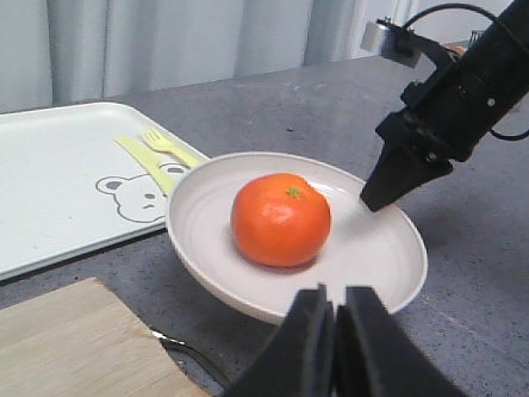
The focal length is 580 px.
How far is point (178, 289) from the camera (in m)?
0.46
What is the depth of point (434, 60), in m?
0.46
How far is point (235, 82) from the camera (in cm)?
92.1
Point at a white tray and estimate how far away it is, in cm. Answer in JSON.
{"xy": [49, 192], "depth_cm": 54.5}
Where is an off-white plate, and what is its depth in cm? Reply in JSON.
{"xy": [374, 250], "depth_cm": 47.3}
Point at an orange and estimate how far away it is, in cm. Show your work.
Pixel: (279, 215)
Edge pixels: (230, 219), (330, 219)
Span in the image = 330 − 230 = 100 px
True span ≈ 7.2 cm
Depth = focal length × true span / span in the image = 580 × 7.2 / 100 = 41.8 cm
